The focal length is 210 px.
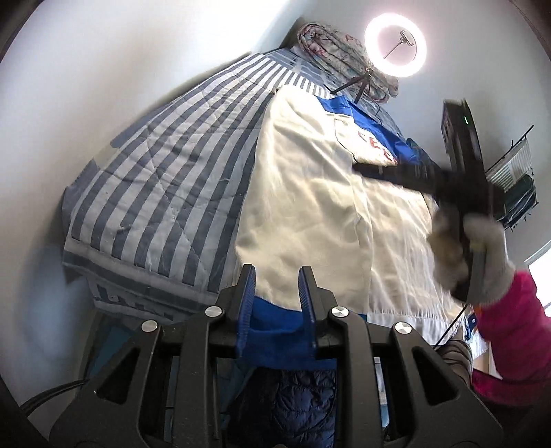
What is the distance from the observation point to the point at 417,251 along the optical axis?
383 mm

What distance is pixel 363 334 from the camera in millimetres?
61

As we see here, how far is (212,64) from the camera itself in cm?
36.0

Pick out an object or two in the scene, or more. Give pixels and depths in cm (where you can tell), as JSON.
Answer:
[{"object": "striped quilt", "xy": [156, 172], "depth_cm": 20.0}, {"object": "ring light", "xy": [394, 44]}, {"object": "big cream-and-blue garment", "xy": [309, 206]}, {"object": "wire rack", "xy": [509, 183]}, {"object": "bundled patterned blanket", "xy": [344, 54], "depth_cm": 100.3}]

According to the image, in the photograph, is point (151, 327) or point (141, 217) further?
point (141, 217)

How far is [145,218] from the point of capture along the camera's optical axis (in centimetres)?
17.1

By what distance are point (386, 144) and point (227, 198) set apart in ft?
2.20

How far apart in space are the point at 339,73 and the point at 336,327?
58.17 inches

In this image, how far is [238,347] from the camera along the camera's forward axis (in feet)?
0.20

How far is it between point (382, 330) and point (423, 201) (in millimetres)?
664

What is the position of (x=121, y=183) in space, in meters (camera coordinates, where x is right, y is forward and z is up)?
(-0.154, 0.168, 0.034)

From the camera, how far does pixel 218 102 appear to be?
1.042 ft

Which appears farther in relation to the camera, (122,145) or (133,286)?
(122,145)

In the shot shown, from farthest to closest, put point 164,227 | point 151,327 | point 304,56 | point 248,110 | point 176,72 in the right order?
point 304,56 > point 248,110 > point 176,72 > point 164,227 > point 151,327

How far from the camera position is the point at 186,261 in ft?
0.57

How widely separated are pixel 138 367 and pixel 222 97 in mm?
395

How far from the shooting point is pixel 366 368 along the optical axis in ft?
0.15

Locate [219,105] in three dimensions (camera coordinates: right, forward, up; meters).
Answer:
(-0.096, 0.316, 0.189)
